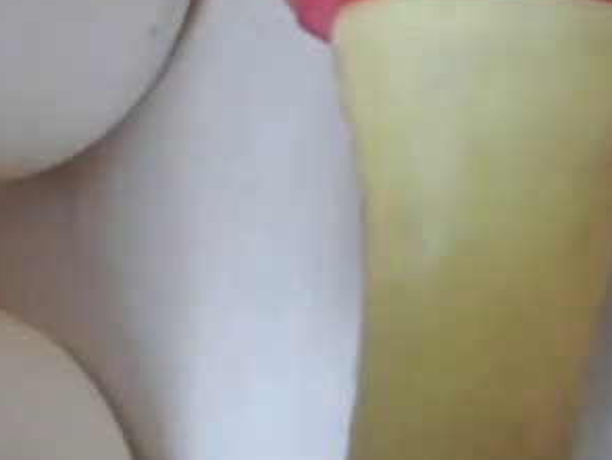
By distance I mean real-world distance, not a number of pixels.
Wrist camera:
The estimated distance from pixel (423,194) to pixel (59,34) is 76 mm.
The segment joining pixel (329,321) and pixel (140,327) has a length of 40 mm.
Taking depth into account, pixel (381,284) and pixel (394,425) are 15 mm apart.
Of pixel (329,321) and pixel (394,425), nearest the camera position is pixel (394,425).
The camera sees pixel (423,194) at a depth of 100 mm.
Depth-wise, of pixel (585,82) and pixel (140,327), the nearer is pixel (585,82).
